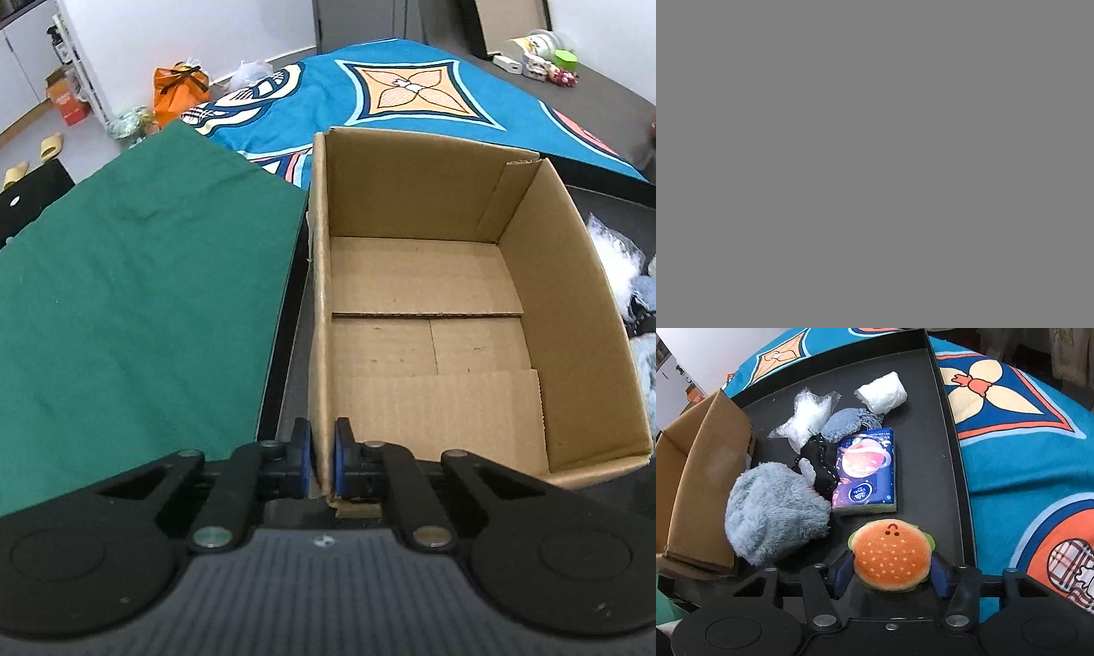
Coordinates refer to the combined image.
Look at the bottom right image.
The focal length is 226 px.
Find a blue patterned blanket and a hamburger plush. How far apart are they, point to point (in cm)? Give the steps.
Blue patterned blanket: at (1036, 453), depth ≈ 16.5 cm
Hamburger plush: at (891, 553), depth ≈ 11.8 cm
Gap across the image ≈ 14.5 cm
Depth gap = 16.5 - 11.8 = 4.7 cm
Total distance = sqrt(gap across the image^2 + depth gap^2) = sqrt(14.5^2 + 4.7^2) = 15.2 cm
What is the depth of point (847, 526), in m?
0.178
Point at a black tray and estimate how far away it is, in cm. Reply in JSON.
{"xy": [915, 423], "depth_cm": 20.1}
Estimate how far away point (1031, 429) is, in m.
0.175
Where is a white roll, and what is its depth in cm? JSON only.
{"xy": [882, 393], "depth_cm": 19.1}
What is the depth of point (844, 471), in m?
0.175
